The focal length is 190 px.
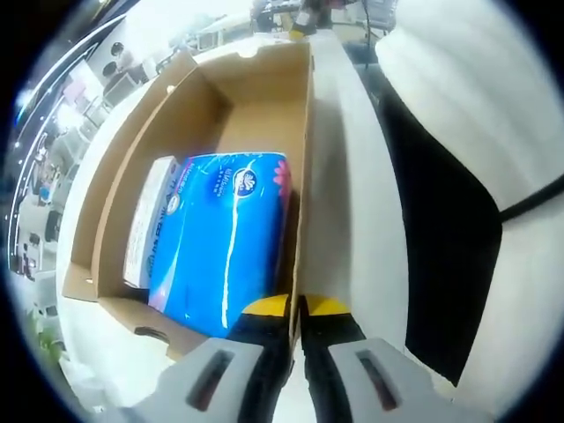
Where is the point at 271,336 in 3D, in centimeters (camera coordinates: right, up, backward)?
(-0.8, -4.8, -6.3)

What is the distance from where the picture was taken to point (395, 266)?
14.4cm

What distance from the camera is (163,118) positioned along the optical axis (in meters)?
0.140

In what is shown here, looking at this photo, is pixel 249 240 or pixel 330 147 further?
pixel 330 147

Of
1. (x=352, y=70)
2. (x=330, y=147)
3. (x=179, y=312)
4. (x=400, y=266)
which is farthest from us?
(x=352, y=70)

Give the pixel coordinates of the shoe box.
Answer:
[304, 176]

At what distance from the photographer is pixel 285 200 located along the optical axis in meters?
0.129

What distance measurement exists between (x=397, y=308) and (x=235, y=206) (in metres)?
0.158

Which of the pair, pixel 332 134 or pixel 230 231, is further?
pixel 332 134

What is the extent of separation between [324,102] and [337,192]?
0.470 feet

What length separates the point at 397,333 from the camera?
0.122 m

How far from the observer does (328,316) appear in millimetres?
75

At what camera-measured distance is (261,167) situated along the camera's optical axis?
4.83 inches

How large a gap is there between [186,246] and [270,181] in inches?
2.82

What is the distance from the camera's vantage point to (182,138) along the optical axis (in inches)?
6.83

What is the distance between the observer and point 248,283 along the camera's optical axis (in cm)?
10.1

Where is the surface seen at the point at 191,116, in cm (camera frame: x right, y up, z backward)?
(-12.3, 12.0, -18.2)

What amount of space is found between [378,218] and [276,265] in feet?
0.350
